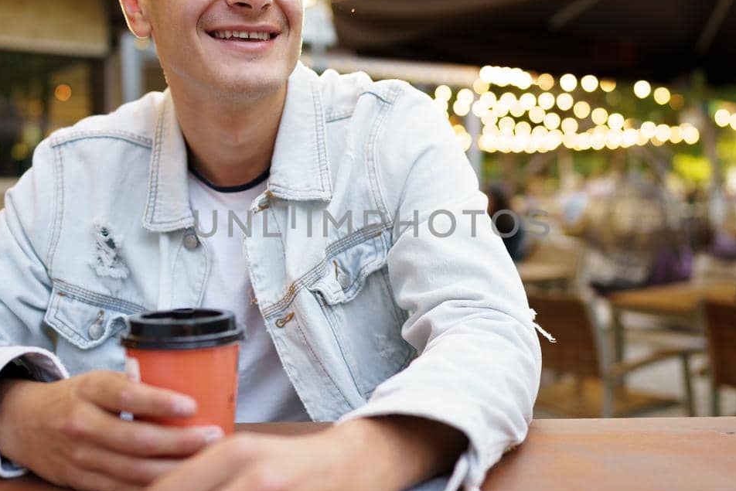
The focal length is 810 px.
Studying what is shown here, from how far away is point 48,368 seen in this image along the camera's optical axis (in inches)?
43.9

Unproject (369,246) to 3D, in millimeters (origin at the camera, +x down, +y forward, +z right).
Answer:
(1, 1450, 2)

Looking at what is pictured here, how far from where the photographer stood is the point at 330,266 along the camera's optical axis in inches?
56.4

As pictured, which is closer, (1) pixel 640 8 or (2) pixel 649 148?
(1) pixel 640 8

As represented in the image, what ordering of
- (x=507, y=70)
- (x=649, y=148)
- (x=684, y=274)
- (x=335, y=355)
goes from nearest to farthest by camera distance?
(x=335, y=355) < (x=507, y=70) < (x=684, y=274) < (x=649, y=148)

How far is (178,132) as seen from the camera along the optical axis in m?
1.55

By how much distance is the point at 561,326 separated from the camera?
356 centimetres

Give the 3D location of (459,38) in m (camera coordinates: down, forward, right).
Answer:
(-1.03, 3.97, 0.45)

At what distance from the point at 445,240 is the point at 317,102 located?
0.46 meters

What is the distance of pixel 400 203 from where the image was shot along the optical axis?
143cm

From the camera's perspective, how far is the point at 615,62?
192 inches

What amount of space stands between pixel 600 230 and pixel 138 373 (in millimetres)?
11946

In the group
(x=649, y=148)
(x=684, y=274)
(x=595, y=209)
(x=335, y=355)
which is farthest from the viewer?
(x=649, y=148)

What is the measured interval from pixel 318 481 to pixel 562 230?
15.3 metres

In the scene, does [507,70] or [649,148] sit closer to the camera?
[507,70]

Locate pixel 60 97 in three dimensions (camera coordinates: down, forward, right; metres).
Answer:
(-1.66, 9.02, -3.44)

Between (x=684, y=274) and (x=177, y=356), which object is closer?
(x=177, y=356)

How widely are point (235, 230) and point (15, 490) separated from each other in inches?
27.5

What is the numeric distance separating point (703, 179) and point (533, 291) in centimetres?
2675

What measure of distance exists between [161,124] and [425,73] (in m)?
8.80

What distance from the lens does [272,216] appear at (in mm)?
1463

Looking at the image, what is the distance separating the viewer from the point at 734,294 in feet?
14.7

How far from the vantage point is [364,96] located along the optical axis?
1.54m
